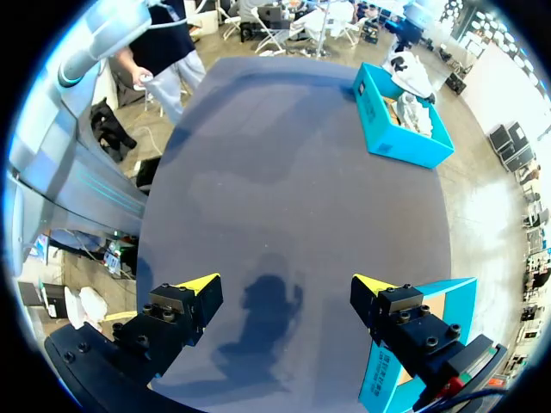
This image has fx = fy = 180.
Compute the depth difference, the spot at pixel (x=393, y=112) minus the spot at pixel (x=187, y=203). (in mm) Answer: The spot at pixel (x=393, y=112) is 157 mm farther back.
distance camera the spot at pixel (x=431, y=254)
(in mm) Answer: Somewhere near 423 mm.
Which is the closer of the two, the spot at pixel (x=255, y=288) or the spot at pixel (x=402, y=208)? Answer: The spot at pixel (x=255, y=288).
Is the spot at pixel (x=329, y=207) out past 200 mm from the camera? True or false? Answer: True.
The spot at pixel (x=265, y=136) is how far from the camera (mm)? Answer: About 491 mm from the camera.
